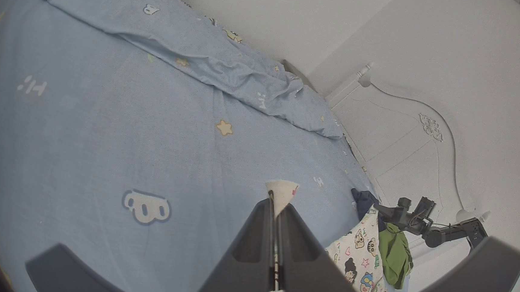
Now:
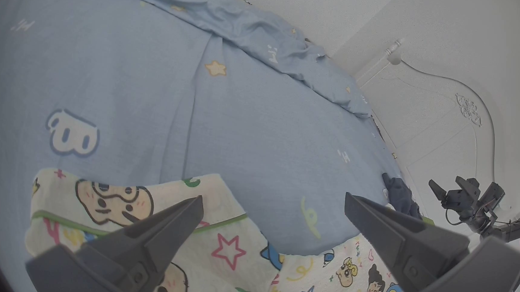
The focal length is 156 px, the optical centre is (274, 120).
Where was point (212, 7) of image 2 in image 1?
[212, 62]
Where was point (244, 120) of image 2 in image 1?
[250, 170]
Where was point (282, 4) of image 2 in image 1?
[263, 28]
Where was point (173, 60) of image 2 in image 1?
[195, 127]
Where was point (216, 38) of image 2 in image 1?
[218, 93]
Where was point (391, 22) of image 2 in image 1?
[363, 46]
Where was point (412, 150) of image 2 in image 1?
[380, 164]
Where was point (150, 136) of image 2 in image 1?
[202, 196]
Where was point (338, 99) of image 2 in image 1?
[314, 128]
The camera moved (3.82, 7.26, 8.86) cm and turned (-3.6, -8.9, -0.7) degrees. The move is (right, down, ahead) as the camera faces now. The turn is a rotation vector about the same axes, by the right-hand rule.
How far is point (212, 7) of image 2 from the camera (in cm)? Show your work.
Same point in image 1: (212, 62)
Lens distortion: too large to triangulate
Depth by eye ≈ 27.5 cm
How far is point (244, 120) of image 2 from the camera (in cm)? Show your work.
Same point in image 1: (250, 170)
Lens distortion: small
Without the rotation = (250, 170) rotated by (3.6, 8.9, 0.7) degrees = (274, 159)
Parallax in y = 159 - 120 = 39 px
Pixels from centre = 159 - 120 = 39 px
Depth = (focal length * move down - pixels from centre * move ahead) / parallax = (156 * 7.26 - 39 * 8.86) / 39 = (1132.56 - 345.54) / 39 = 787.02 / 39 = 20.2 cm
